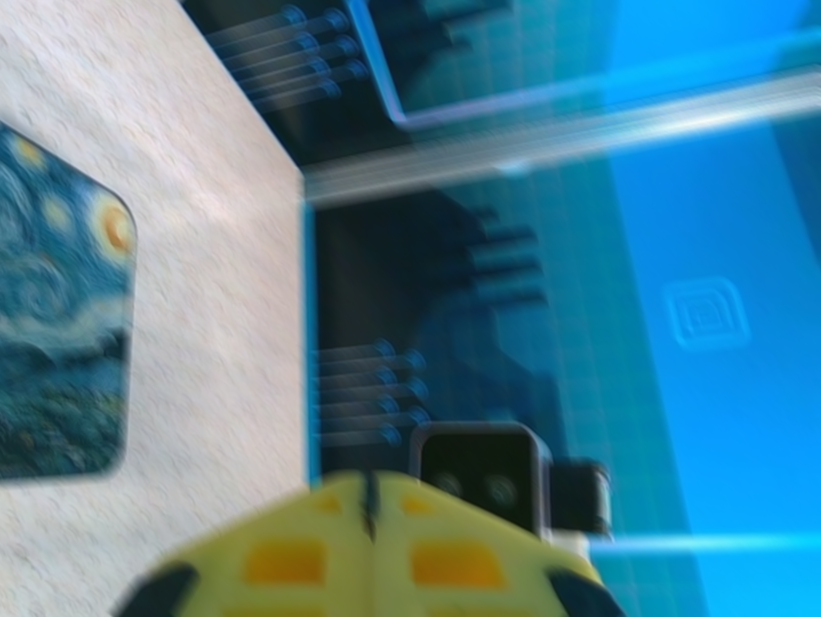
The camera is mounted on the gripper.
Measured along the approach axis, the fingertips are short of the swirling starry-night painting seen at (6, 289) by 10.8 centimeters.
